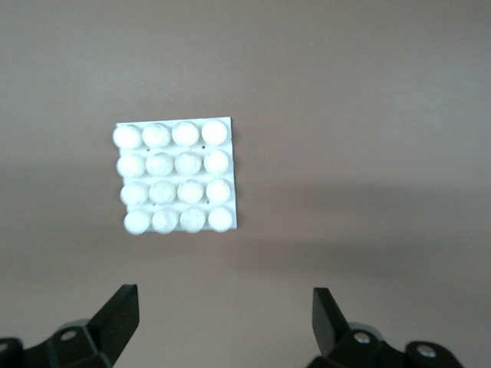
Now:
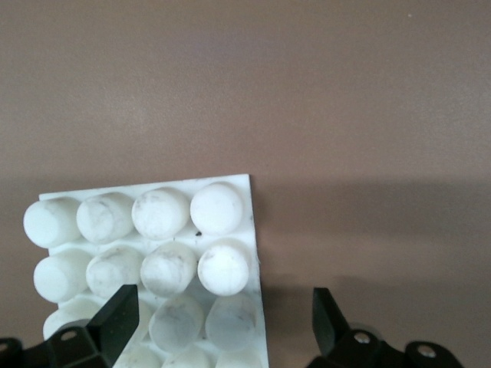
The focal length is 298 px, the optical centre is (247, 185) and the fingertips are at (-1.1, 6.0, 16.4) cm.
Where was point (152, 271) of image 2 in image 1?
[181, 162]
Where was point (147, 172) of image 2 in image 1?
[176, 114]
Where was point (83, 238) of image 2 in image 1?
[144, 145]
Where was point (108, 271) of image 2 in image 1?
[158, 161]
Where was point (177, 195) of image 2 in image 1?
[195, 125]
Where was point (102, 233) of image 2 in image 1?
[156, 142]
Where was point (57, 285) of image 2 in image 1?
[129, 169]
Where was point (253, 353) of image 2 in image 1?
[228, 208]
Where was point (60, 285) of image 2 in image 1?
[131, 169]
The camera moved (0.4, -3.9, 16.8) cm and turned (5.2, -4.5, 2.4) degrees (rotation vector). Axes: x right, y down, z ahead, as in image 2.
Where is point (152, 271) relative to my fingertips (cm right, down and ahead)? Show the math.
Same point in image 1: (181, 162)
Lens distortion: small
With the camera's turn undone = (181, 162) rotated by (-5.2, 4.5, -2.4) degrees = (205, 191)
Parallax in y = 191 − 271 = -80 px
Pixels from centre = 191 − 185 = 6 px
Depth = (focal length × move down − pixels from centre × move ahead) ÷ parallax = (298 × (-3.9) − 6 × 16.8) ÷ (-80) = (-1162.2 − 100.8) ÷ (-80) = -1263 ÷ (-80) = 15.8 cm
Right of the camera = (x − centre x) × depth ÷ focal length = (152 − 247) × 15.8 ÷ 298 = -5.0 cm
Down from the camera = (y − centre y) × depth ÷ focal length = (271 − 185) × 15.8 ÷ 298 = 4.6 cm
From the fingertips = (right, down, depth) − fingertips = (-5.0, 4.6, 15.8) − (-1.1, 6.0, 16.4) = (-3.9, -1.4, -0.6) cm
If I closed now, would that point be between the fingertips? maybe
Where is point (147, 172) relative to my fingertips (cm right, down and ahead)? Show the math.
Same point in image 1: (176, 114)
Lens distortion: small
With the camera's turn undone = (176, 114) rotated by (-5.2, 4.5, -2.4) degrees = (199, 145)
Parallax in x = 199 − 147 = 52 px
Pixels from centre = 199 − 247 = -48 px
Depth = (focal length × move right − pixels from centre × move ahead) ÷ parallax = (298 × 0.4 − (-48) × 16.8) ÷ 52 = (119.2 − (-806.4)) ÷ 52 = 925.6 ÷ 52 = 17.8 cm
Right of the camera = (x − centre x) × depth ÷ focal length = (147 − 247) × 17.8 ÷ 298 = -6.0 cm
Down from the camera = (y − centre y) × depth ÷ focal length = (172 − 185) × 17.8 ÷ 298 = -0.8 cm
From the fingertips = (right, down, depth) − fingertips = (-6.0, -0.8, 17.8) − (-1.1, 6.0, 16.4) = (-4.9, -6.8, 1.4) cm
If I closed now, would that point be between the fingertips? no
